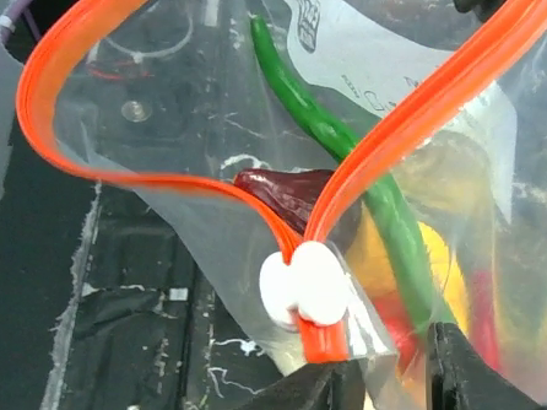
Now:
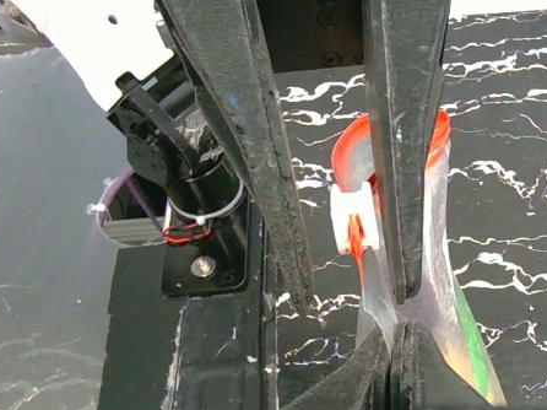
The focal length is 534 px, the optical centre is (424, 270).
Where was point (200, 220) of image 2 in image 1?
[137, 58]
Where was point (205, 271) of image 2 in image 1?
[138, 117]
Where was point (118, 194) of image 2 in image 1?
[27, 8]
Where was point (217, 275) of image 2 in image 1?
[153, 123]
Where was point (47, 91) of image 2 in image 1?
out of view
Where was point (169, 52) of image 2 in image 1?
out of view
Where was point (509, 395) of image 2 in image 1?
[470, 294]
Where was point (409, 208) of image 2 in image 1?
moved
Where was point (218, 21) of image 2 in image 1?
out of view
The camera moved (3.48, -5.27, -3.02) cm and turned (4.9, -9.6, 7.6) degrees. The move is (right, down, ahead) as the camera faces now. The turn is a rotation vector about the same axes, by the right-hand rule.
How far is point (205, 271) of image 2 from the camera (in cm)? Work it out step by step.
Same point in image 1: (138, 117)
Lens distortion: small
With the camera's turn undone = (138, 117) rotated by (-4.9, 9.6, -7.6) degrees = (235, 204)
Parallax in y = 204 - 271 = -67 px
Pixels from centre = 204 - 270 = -66 px
Depth = (focal length × move down - pixels from centre × move ahead) / parallax = (534 × (-5.27) - (-66) × (-3.02)) / (-67) = (-2814.18 - 199.32) / (-67) = -3013.5 / (-67) = 45.0 cm
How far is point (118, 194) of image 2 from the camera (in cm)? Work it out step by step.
Same point in image 1: (27, 8)
Lens distortion: too large to triangulate
Estimated depth ≈ 48.7 cm
